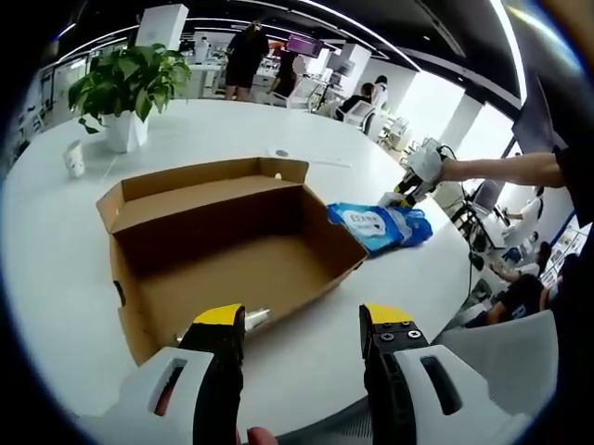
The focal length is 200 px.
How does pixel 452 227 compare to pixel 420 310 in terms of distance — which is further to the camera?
pixel 452 227

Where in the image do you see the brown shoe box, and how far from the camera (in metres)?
(223, 246), 0.284 metres

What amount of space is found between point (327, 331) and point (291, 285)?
3.44 inches

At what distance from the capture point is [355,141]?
93.2cm

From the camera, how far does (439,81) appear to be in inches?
126.25

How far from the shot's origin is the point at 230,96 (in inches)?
87.42

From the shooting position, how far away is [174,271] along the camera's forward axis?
0.22 metres

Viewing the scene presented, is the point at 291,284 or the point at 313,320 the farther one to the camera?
the point at 291,284

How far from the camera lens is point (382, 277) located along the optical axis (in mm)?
352

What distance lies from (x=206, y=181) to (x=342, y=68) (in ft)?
13.38

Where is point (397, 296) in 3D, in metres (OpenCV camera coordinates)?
(0.181, 0.147, 0.330)

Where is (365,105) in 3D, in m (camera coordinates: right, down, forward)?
(0.986, -1.877, 2.674)

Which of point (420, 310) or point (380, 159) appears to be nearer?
point (420, 310)

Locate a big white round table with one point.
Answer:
(56,268)

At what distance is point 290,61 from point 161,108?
259.0 cm

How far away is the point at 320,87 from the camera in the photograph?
90.17 inches

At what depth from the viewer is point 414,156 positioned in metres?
0.38

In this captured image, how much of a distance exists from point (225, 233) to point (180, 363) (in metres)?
0.24

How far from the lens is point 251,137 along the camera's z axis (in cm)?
58.1
